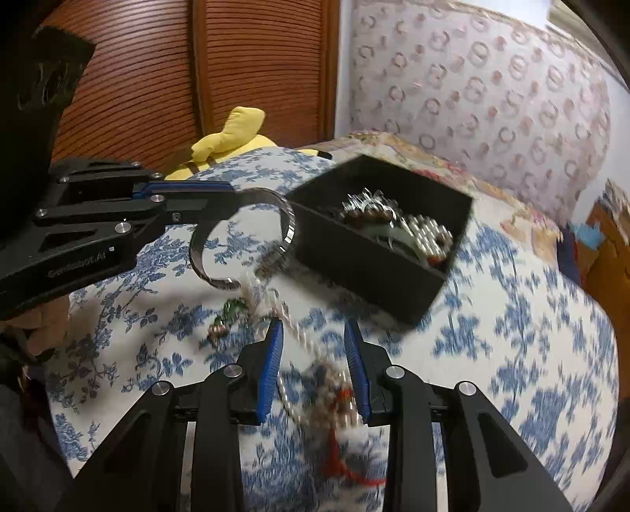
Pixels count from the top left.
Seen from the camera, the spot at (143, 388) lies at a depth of 12.3 centimetres.
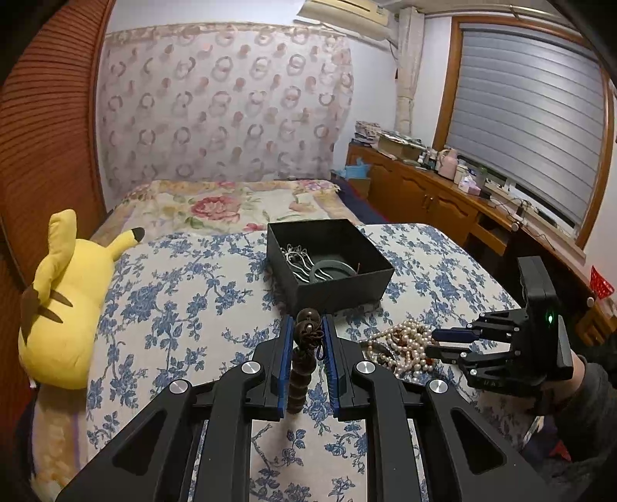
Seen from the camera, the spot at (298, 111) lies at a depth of 182.3 centimetres.
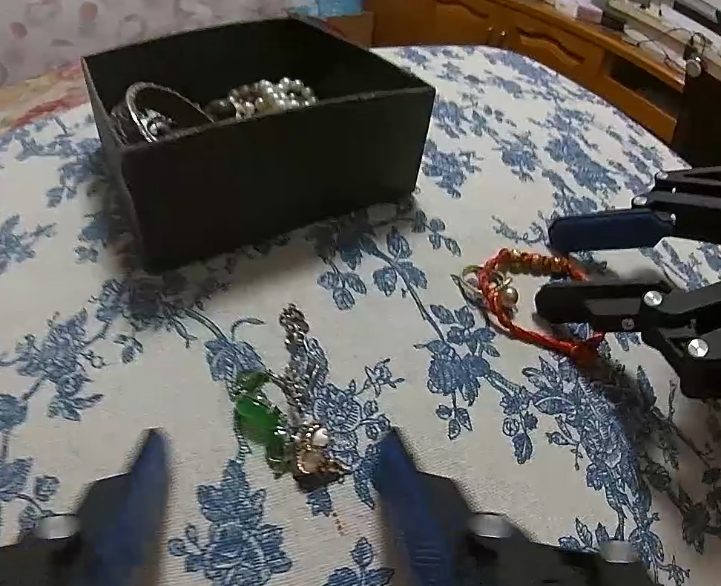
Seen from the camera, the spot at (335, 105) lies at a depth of 15.4 centimetres.
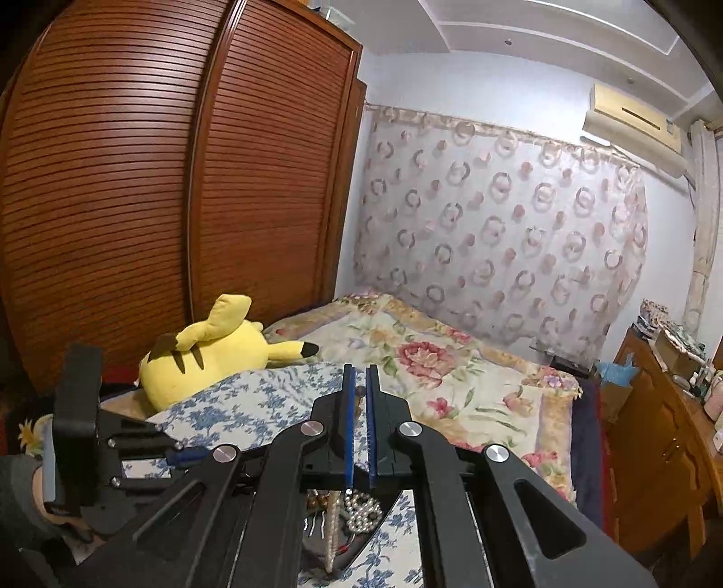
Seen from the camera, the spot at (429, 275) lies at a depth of 211.4 centimetres.
